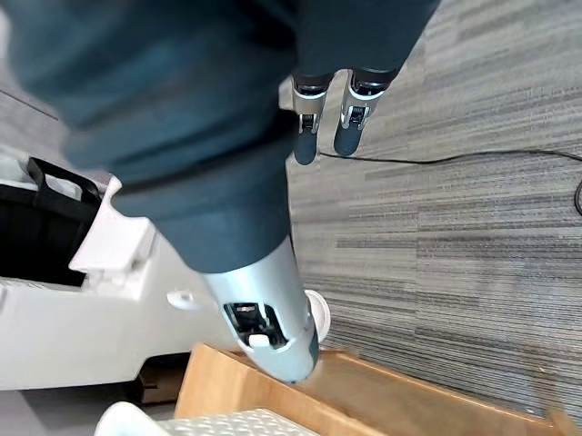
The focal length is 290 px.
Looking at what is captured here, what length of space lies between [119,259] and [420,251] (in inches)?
25.66

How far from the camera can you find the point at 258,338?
0.248ft

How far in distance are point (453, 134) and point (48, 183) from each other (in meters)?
1.096

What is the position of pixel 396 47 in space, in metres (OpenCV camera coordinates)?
(0.031, -0.048, 0.075)

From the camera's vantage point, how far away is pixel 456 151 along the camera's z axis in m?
0.658

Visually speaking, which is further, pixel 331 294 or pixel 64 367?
pixel 331 294

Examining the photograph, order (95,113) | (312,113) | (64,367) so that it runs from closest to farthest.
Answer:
1. (95,113)
2. (312,113)
3. (64,367)

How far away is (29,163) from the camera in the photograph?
0.847 m

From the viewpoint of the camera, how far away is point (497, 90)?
0.644 meters

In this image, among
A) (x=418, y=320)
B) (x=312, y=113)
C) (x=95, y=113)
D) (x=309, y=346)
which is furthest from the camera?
(x=418, y=320)

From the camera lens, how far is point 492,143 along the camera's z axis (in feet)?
2.032

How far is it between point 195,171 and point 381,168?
30.38 inches

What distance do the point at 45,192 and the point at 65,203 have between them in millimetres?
52

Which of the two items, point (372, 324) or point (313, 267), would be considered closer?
point (372, 324)

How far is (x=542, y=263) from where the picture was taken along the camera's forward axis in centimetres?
51.3

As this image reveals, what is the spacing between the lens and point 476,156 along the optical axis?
63.0 cm

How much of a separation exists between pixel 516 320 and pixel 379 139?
51.1 centimetres

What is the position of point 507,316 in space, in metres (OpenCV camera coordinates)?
(0.416, 0.153, 0.519)

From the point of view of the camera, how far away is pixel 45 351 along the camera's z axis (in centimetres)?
46.2

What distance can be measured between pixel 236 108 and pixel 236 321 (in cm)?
5.0

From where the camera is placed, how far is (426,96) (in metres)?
0.737

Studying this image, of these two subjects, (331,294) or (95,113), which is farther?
(331,294)

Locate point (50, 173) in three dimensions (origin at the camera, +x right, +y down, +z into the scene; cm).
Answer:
(-70.4, -18.0, 89.4)
